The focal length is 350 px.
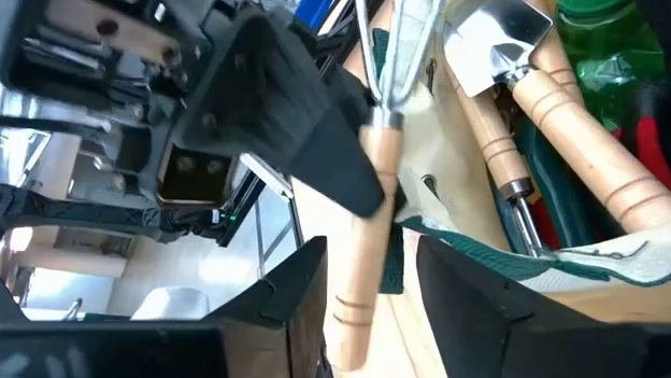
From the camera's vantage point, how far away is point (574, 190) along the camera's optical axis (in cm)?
15.5

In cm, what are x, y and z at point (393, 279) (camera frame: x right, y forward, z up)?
(2.5, 15.1, -3.9)

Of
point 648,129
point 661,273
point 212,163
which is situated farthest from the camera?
point 212,163

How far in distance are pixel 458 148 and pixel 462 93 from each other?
3.4 centimetres

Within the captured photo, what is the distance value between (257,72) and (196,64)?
0.069ft

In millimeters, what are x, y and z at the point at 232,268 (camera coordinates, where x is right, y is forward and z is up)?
(-906, 3066, -701)

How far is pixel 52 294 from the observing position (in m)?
4.209

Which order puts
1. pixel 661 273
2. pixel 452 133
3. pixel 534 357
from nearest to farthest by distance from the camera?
pixel 534 357
pixel 661 273
pixel 452 133

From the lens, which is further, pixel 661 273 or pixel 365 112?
pixel 365 112

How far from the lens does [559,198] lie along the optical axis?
0.515 ft

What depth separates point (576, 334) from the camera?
0.044 m

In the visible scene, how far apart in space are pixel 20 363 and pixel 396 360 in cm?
31.3

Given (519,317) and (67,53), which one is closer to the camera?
(519,317)

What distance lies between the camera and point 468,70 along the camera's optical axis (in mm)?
190

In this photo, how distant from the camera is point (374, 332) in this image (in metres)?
0.337

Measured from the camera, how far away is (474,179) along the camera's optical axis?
0.190 meters

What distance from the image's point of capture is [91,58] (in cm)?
11.2

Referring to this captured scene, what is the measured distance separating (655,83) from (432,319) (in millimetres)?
131

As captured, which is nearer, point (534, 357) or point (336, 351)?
point (534, 357)

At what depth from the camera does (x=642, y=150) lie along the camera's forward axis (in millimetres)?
129

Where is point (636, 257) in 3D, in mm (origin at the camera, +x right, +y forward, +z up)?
(79, 90, -18)

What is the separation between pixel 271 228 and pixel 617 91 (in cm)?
260.1

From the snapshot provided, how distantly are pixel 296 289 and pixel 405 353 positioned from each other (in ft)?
0.886
